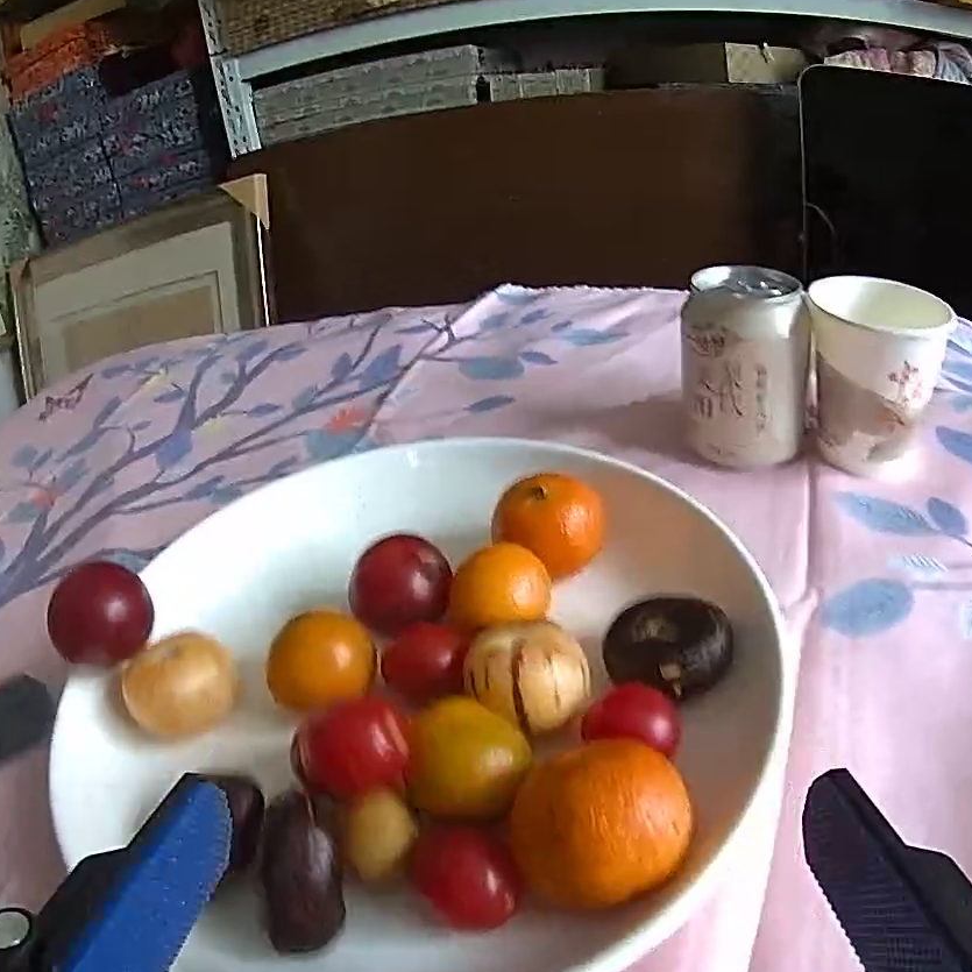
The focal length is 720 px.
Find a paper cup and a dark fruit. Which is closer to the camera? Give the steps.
Paper cup: at (878, 332), depth: about 26.8 cm
Dark fruit: at (665, 643), depth: about 22.5 cm
Depths: 22.5 < 26.8
Closer: dark fruit
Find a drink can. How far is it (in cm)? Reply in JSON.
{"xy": [743, 317], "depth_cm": 29.7}
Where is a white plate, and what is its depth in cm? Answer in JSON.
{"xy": [277, 553], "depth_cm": 30.8}
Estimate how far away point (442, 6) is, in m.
0.829
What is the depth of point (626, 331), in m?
0.476
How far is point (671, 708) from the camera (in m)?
0.204
